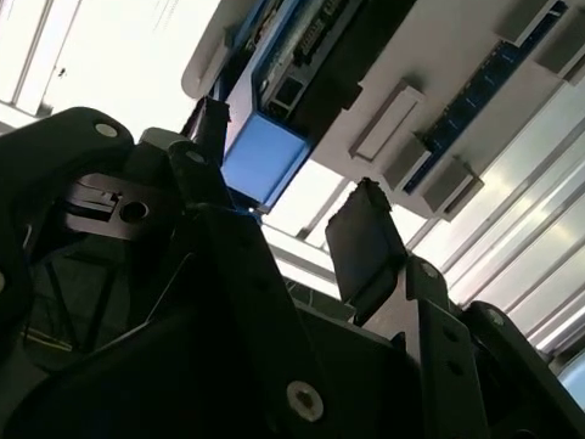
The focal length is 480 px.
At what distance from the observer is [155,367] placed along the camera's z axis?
0.07 metres

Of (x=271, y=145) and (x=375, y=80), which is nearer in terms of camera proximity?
(x=271, y=145)

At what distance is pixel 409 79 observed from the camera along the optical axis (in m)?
0.30

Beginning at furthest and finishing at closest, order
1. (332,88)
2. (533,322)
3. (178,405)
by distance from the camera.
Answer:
(533,322) > (332,88) > (178,405)

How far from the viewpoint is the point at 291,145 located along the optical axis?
15.0cm

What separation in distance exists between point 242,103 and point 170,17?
0.15 meters

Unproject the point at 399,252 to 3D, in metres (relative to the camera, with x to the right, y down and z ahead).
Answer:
(0.027, 0.008, 0.128)

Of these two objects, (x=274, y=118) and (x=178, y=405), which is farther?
(x=274, y=118)

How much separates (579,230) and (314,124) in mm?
326

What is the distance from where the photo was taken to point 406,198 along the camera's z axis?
0.35m

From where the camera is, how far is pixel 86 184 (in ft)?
0.31

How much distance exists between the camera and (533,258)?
40.4cm

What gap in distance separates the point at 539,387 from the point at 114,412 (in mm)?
84

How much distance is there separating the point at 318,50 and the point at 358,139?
0.18m

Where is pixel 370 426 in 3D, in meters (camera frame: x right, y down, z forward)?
(0.012, 0.032, 0.077)

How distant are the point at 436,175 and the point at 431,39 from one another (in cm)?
9.4

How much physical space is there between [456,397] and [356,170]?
0.26m

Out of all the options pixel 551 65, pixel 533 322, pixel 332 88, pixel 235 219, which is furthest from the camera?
pixel 533 322

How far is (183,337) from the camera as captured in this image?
0.247 ft

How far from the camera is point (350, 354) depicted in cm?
8.9

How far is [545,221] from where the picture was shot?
0.39 m

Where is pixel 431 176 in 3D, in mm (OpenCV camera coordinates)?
(95, -30, 340)

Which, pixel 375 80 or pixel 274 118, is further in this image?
pixel 375 80
